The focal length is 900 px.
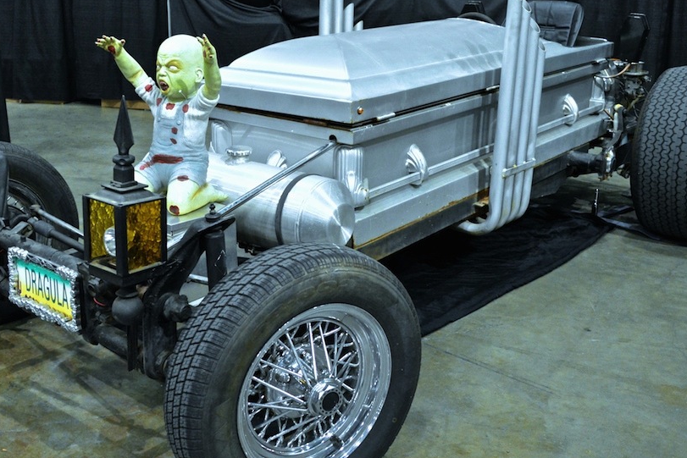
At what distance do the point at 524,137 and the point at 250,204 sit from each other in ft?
5.08

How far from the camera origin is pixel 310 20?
7961mm

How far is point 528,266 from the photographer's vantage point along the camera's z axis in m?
4.63

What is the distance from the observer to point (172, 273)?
2.65m

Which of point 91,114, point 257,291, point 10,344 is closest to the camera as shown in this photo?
point 257,291

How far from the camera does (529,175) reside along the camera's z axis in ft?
14.4

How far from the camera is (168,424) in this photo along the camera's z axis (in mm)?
2365

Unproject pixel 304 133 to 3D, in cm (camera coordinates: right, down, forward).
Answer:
(-16, -39, 362)

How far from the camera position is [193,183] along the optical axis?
321cm

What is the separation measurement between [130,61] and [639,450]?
2.23 m

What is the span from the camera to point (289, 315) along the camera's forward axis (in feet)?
8.13

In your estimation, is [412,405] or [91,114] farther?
[91,114]

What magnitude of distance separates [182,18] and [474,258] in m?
4.76

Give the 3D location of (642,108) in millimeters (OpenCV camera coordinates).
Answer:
(1630, -657, 4894)

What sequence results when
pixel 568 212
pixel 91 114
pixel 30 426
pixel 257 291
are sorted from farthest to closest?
pixel 91 114 → pixel 568 212 → pixel 30 426 → pixel 257 291

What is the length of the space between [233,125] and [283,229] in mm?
811

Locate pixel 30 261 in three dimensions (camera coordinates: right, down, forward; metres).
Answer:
(-1.00, 0.10, 2.87)

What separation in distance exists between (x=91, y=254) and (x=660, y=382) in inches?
88.1

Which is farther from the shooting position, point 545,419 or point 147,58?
point 147,58

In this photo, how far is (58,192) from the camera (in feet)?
12.6

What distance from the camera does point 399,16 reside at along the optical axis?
7.60 metres

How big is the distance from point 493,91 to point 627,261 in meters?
1.22

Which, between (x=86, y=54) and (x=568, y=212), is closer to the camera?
(x=568, y=212)
